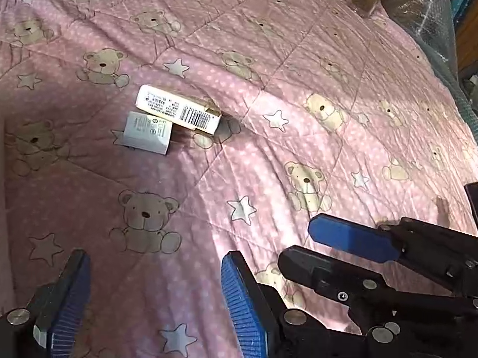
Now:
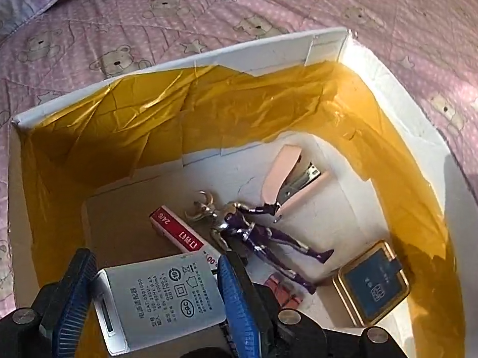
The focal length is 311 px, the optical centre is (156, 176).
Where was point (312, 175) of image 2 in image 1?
out of view
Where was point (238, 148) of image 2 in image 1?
out of view
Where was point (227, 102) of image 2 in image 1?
out of view
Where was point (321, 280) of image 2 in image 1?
out of view
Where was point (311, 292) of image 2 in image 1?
out of view
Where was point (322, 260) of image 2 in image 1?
out of view
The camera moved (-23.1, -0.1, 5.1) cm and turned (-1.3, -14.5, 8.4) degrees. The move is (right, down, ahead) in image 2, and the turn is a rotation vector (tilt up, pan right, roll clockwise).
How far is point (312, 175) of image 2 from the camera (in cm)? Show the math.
Match in image 1: out of view, so can't triangulate
Depth ≈ 22.5 cm
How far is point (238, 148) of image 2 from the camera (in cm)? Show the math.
Match in image 1: out of view, so can't triangulate
Depth ≈ 26.2 cm
